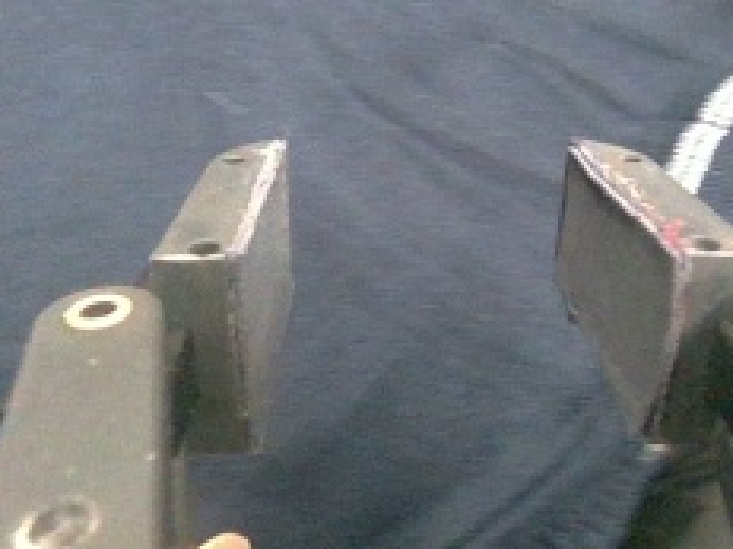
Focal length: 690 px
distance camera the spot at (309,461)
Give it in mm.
It's 126 millimeters away.
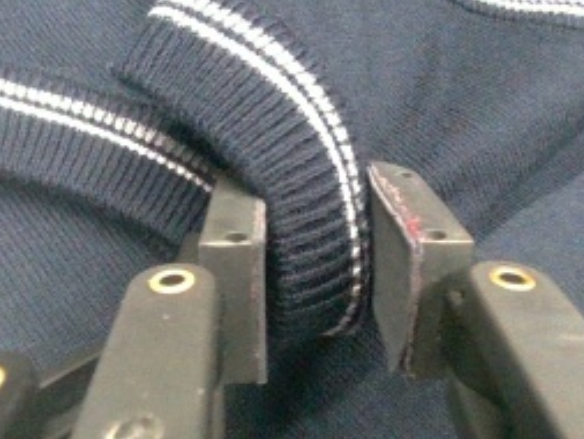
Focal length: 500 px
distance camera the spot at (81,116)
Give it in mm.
It's 109 millimeters away.
